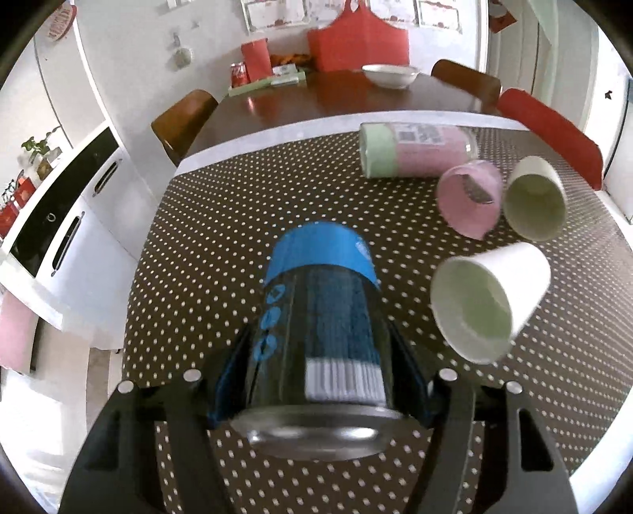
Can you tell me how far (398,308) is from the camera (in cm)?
17.9

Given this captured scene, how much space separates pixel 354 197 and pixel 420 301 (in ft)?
0.444

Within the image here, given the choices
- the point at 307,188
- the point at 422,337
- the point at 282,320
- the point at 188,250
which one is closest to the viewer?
the point at 282,320

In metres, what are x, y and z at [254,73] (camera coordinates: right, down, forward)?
(-0.257, -0.763, 0.727)

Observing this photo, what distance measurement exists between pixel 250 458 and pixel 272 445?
4.03 inches

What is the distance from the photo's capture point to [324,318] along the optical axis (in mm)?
82

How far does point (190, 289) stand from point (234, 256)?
0.055 metres

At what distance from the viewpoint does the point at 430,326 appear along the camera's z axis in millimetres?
167

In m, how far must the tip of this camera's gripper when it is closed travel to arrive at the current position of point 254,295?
0.088

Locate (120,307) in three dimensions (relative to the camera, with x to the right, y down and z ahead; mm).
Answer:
(-917, 196, 840)

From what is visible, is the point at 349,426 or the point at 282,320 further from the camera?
the point at 282,320

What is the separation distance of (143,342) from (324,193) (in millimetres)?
248

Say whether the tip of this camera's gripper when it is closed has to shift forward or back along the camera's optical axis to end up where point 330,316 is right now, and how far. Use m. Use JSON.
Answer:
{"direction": "back", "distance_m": 0.047}

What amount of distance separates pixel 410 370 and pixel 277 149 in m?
0.363

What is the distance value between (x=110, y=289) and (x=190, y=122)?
788 millimetres

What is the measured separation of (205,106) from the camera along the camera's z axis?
2.221 feet

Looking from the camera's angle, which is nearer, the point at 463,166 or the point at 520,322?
the point at 520,322

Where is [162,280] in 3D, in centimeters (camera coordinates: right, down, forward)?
(-16.7, 1.7, 22.2)

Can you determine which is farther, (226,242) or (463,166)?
(226,242)

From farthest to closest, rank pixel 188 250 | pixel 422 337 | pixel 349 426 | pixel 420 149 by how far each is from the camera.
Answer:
pixel 188 250, pixel 420 149, pixel 422 337, pixel 349 426

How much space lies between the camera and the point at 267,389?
0.215 feet

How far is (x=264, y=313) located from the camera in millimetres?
95

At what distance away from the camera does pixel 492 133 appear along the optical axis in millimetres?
346

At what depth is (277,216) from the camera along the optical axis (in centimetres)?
25.3

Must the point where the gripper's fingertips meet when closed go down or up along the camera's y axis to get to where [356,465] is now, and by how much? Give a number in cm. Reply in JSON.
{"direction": "down", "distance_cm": 9.5}

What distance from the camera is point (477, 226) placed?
7.58 inches

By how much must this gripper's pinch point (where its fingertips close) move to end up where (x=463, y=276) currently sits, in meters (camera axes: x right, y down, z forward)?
(0.096, -0.027, 0.009)
